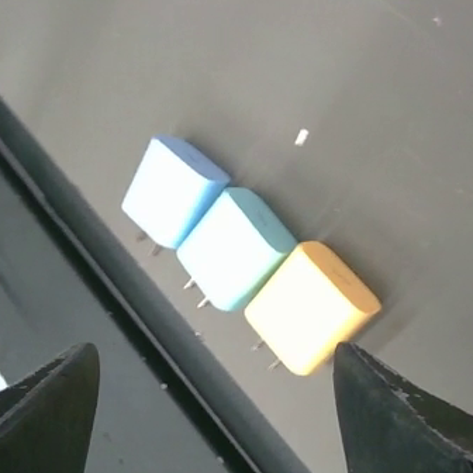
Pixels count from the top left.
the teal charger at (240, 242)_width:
4.3 cm
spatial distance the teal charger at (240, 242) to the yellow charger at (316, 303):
4.5 cm
